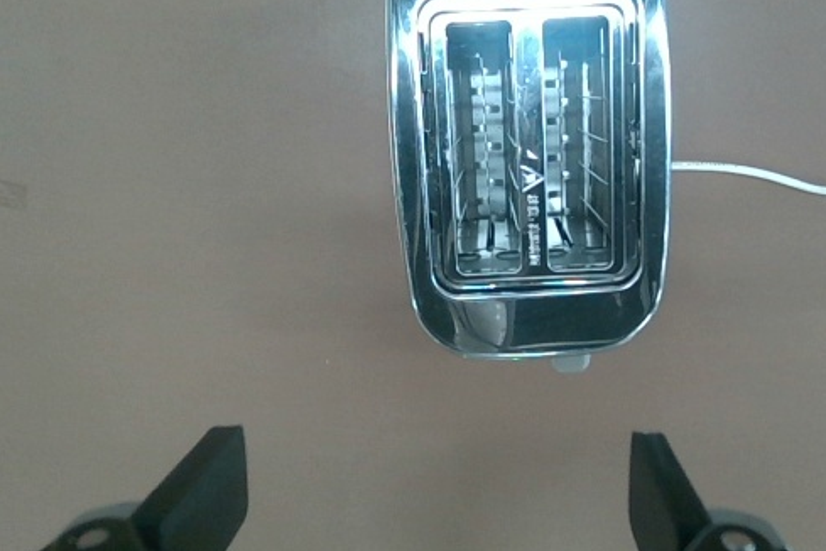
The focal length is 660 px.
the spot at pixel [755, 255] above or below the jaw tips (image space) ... Above.
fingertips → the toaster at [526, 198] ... 22 cm.
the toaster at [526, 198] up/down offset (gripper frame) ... 4 cm up.
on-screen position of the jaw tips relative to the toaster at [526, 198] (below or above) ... Below.
